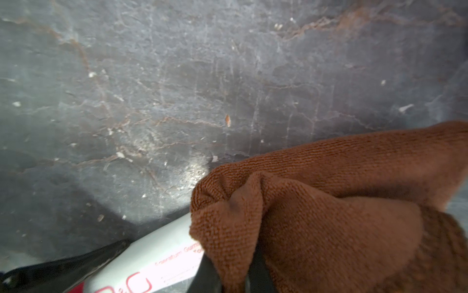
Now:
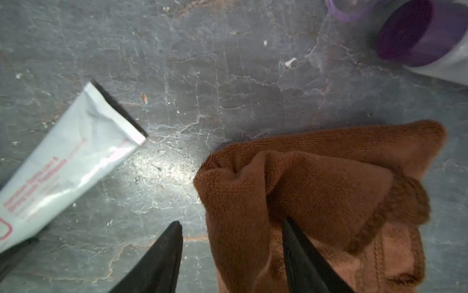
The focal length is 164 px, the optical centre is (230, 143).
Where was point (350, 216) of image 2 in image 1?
moved
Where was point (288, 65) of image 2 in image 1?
[402, 111]
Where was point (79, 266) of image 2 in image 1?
hidden
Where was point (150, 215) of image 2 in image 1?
hidden
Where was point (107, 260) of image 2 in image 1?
hidden
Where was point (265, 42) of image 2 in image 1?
[383, 82]
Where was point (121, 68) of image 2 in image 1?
[210, 84]
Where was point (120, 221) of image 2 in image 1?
hidden
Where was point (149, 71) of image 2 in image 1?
[240, 92]
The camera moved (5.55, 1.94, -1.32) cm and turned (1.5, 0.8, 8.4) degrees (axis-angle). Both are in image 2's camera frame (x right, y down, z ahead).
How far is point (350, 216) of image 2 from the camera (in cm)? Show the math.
Match in image 1: it moved, so can't triangulate
Estimated depth ≈ 7.8 cm
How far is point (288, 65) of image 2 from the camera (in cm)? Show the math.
Match in image 1: (402, 111)
Lens distortion: small, but non-square pixels can throw off triangulation
Estimated depth ≈ 10.9 cm
